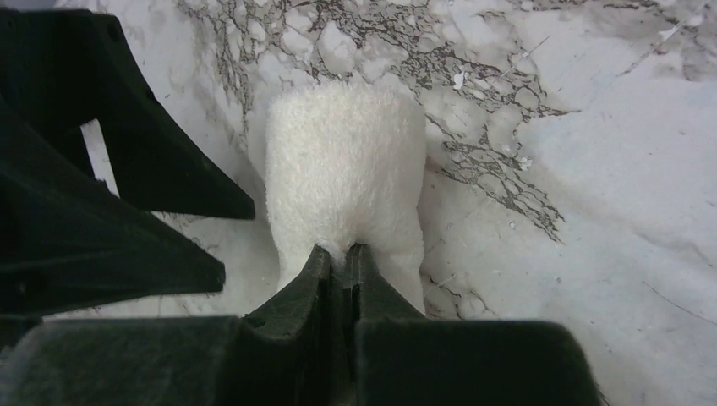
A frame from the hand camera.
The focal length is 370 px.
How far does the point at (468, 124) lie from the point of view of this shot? The point at (468, 124) sits about 183 mm away.
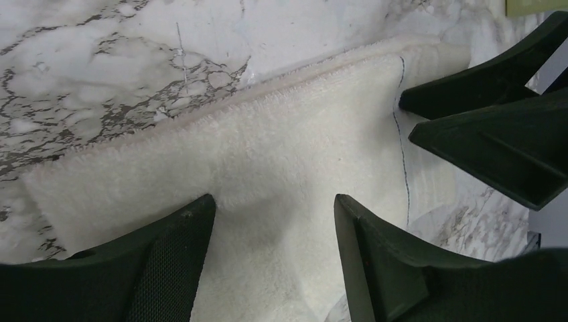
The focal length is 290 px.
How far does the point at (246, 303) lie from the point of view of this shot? The point at (246, 303) sits about 165 mm away.
